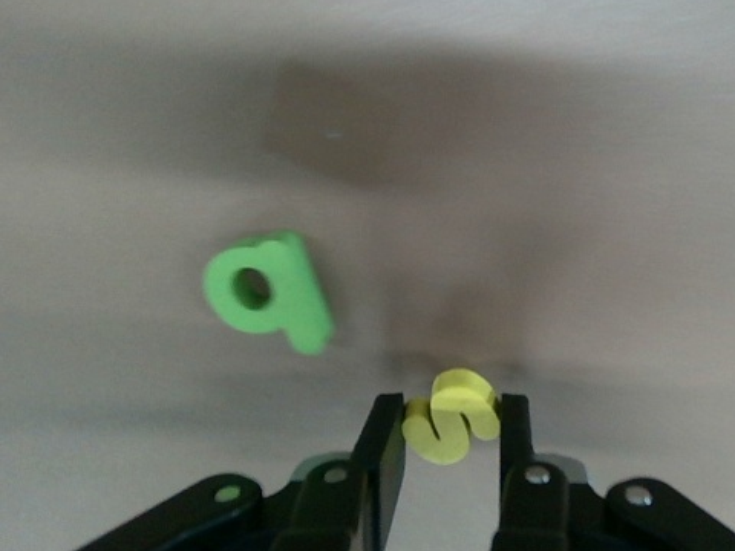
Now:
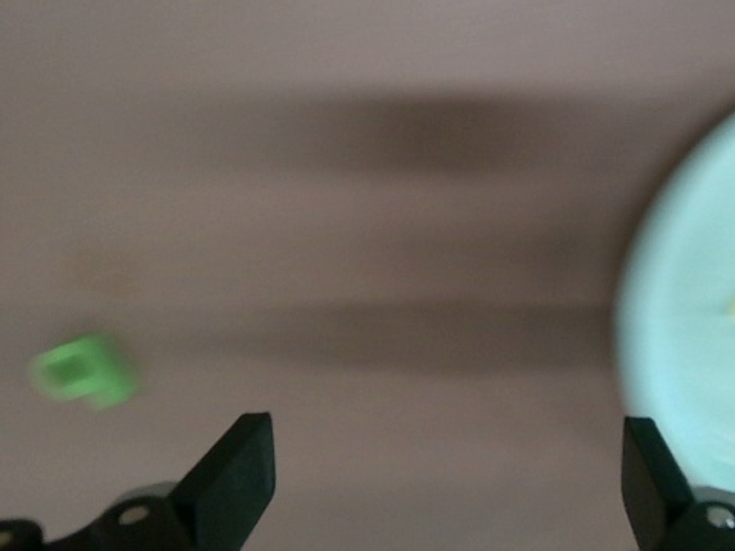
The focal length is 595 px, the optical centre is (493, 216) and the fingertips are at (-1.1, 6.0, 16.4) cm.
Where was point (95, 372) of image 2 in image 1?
[295, 290]
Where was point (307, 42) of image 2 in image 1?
out of view
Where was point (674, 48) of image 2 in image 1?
out of view
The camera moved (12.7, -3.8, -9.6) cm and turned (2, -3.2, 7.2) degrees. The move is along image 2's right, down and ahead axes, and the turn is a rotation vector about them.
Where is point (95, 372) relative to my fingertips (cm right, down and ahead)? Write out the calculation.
Same point in image 1: (295, 290)
Lens distortion: small
With the camera's turn undone = (295, 290) rotated by (-2, 3.2, -7.2) degrees = (342, 332)
Disparity in x = 342 − 95 = 247 px
Pixels from centre = 342 − 493 = -151 px
Depth = (focal length × move right − pixels from centre × move ahead) / disparity = (595 × 12.7 − (-151) × (-9.6)) / 247 = (7556.5 − 1449.6) / 247 = 6106.9 / 247 = 24.7 cm
Right of the camera ≈ -16.8 cm
Down from the camera ≈ 6.6 cm
From the fingertips = (right, down, depth) − fingertips = (-16.8, 6.6, 24.7) − (-1.1, 6.0, 16.4) = (-15.7, 0.6, 8.3) cm
Between the fingers? no
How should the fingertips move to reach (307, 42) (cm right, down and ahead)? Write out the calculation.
Same point in image 1: out of view, so can't triangulate
Depth by eye ≈ 21.6 cm
Right of the camera = (x − centre x) × depth / focal length = (307 − 493) × 21.6 / 595 = -6.8 cm
Down from the camera = (y − centre y) × depth / focal length = (42 − 216) × 21.6 / 595 = -6.3 cm
From the fingertips = (right, down, depth) − fingertips = (-6.8, -6.3, 21.6) − (-1.1, 6.0, 16.4) = (-5.7, -12.3, 5.2) cm
Between the fingers? no
